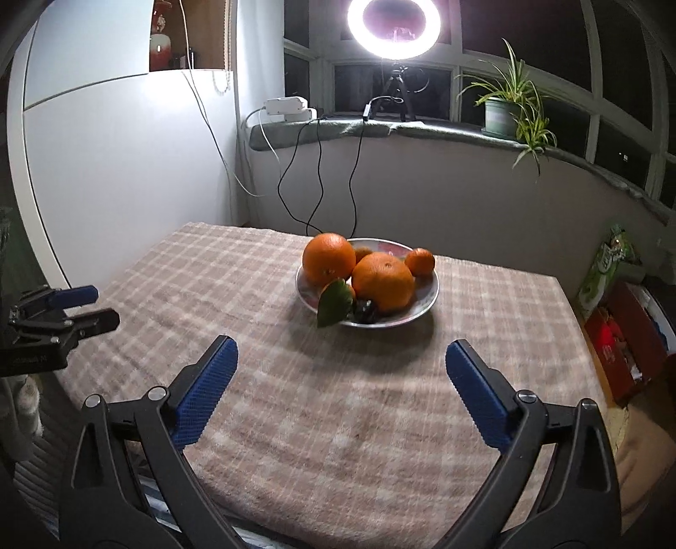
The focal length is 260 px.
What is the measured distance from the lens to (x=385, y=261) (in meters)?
0.290

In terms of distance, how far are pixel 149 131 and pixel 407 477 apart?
2.329ft

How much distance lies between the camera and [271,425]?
0.629 feet

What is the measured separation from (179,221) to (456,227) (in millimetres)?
731

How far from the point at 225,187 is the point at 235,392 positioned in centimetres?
65.8

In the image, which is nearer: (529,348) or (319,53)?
(529,348)

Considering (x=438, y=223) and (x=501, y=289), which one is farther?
(x=438, y=223)

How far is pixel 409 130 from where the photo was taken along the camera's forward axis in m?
0.565

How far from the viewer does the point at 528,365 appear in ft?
0.736

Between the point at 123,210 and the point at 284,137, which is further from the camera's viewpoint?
the point at 284,137

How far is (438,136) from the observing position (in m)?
0.551

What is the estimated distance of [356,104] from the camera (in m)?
1.251

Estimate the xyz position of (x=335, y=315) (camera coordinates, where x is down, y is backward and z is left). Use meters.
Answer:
(0.049, -0.255, 0.004)

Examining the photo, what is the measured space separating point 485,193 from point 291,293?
0.552 meters

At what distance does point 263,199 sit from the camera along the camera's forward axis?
0.790 meters

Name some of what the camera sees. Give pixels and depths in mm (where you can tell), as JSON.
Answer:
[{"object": "checked tablecloth", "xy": [338, 400], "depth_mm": 216}, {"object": "potted plant", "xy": [505, 112], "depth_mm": 488}, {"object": "white cabinet", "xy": [118, 168]}, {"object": "power strip", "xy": [290, 107], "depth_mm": 636}, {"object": "green leaf", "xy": [334, 302], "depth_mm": 255}, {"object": "ring light", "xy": [395, 25]}]

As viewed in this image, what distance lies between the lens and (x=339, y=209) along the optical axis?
0.728m

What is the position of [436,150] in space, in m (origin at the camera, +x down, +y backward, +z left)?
(-0.287, -0.571, -0.240)
